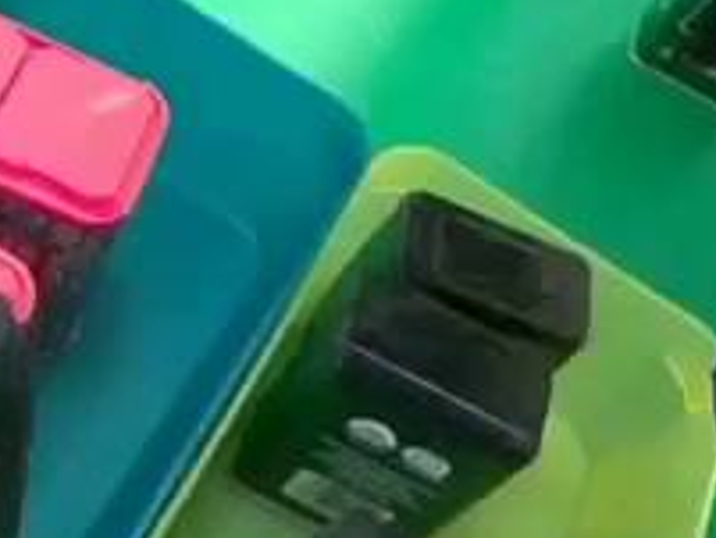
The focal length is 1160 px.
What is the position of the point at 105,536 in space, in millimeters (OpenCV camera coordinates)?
(-71, 73, 323)

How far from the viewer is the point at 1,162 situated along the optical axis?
0.272 metres

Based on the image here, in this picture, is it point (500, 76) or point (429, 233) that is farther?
point (500, 76)

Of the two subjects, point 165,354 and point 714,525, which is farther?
point 714,525

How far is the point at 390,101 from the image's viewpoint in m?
0.454

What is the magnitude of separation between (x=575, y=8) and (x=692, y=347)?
22.0 centimetres

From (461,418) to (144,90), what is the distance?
117mm

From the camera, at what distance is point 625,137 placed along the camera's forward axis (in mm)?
499

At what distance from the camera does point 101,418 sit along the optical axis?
13.52 inches

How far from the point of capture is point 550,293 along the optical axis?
1.024ft

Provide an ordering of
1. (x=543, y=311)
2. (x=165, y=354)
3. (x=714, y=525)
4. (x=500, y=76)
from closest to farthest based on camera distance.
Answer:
(x=543, y=311), (x=165, y=354), (x=714, y=525), (x=500, y=76)

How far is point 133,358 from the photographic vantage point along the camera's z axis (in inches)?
14.05

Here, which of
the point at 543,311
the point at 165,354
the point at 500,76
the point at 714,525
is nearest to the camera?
the point at 543,311

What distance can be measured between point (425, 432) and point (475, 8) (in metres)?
0.259

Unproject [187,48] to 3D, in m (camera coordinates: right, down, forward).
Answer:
(-0.054, -0.070, 0.355)

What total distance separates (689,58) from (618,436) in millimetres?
203

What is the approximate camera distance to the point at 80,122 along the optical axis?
28.7 centimetres

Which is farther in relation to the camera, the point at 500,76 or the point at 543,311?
the point at 500,76

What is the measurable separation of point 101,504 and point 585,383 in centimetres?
16.0

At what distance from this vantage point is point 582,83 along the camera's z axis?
0.505 meters

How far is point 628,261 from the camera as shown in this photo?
18.27 inches

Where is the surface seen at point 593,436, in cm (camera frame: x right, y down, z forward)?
(7.7, 5.4, 39.7)

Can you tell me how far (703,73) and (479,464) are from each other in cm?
28.9
